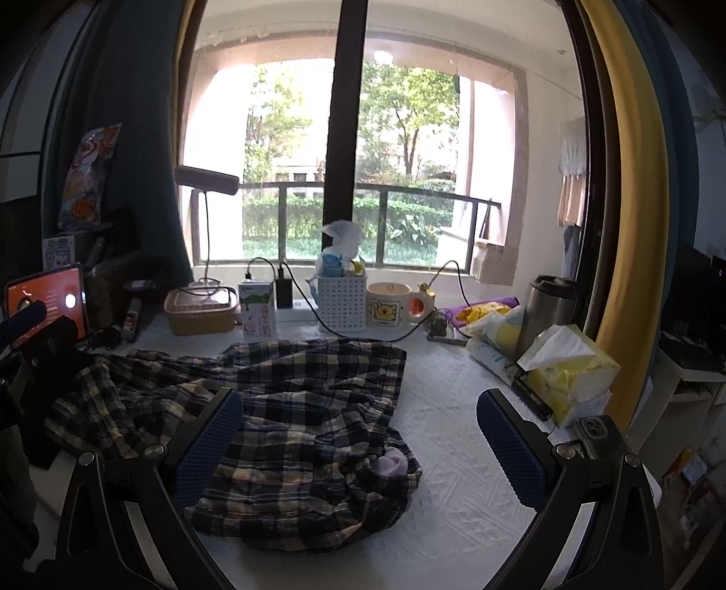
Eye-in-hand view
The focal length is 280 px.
Prompt: What depth would a depth sensor at the camera report for pixel (223, 230)? (in cm)
Response: ~200.5 centimetres

Prompt: Is a white table visible? Reply YES or NO.
Response: YES

Prompt: What's the straight distance from pixel (203, 327) over to pixel (397, 174)? (in cm)
Response: ~195.5 centimetres

